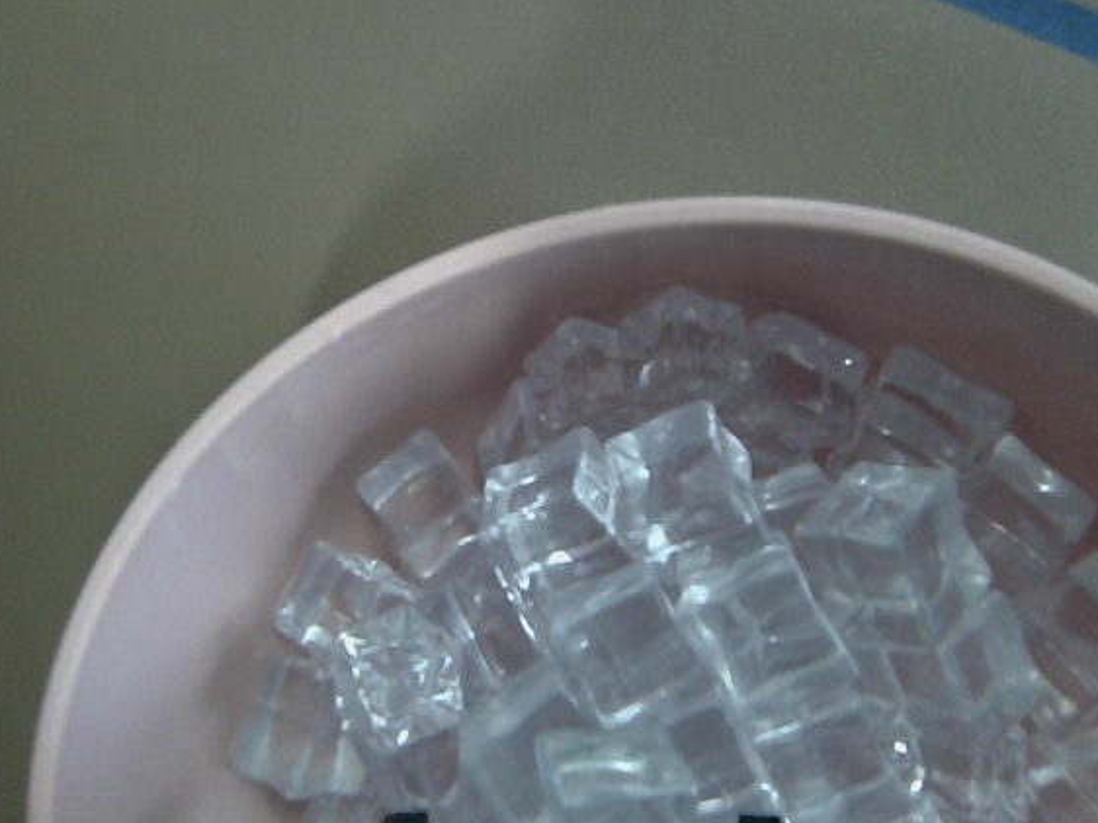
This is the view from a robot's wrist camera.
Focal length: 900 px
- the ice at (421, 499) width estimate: 1.9 centimetres
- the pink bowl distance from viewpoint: 15.2 centimetres
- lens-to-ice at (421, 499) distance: 18.6 centimetres
